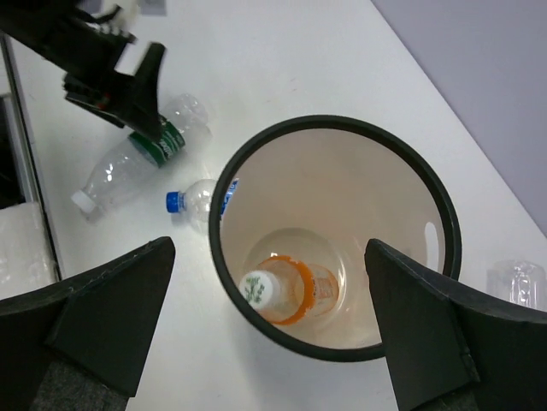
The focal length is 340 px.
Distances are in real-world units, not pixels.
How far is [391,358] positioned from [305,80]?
57.6 centimetres

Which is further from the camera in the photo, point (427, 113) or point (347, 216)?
point (427, 113)

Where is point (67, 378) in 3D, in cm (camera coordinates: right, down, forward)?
(-5.0, 4.1, 7.8)

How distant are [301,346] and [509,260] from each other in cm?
45.8

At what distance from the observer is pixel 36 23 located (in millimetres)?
312

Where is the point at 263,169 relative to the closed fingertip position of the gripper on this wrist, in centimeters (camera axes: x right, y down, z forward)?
(-1.0, -4.9, 15.3)

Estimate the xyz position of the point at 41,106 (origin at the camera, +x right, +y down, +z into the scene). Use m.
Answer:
(-0.395, -0.158, 0.546)

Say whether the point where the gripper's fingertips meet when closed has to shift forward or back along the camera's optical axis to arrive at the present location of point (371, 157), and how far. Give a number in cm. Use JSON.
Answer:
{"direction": "forward", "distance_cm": 15.5}

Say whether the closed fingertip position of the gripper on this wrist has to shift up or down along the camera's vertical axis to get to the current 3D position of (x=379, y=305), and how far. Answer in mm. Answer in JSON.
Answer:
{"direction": "down", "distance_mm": 20}

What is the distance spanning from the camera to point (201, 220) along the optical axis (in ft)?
1.635

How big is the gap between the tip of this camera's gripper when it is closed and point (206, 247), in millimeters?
353

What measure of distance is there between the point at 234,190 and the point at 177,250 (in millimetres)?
241

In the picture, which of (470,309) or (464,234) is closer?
(470,309)

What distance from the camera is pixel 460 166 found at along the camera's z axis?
1.895 ft

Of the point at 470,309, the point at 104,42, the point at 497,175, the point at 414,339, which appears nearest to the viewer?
the point at 470,309

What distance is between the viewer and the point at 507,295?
0.498m

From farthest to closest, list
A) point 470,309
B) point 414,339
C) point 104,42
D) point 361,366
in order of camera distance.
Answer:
point 361,366 > point 104,42 > point 414,339 > point 470,309

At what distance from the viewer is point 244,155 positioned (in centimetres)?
27.3

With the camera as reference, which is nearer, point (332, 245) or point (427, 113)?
point (332, 245)

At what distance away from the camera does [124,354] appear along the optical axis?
0.105 metres

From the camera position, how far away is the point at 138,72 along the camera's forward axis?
378mm

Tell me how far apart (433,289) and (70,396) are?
9.5 centimetres

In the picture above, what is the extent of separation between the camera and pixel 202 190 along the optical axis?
48.7cm

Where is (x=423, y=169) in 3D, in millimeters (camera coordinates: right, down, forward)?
(120, -28, 281)

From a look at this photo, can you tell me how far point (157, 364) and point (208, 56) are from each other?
515 millimetres

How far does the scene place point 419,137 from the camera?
0.592m

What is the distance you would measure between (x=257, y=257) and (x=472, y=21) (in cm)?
50.6
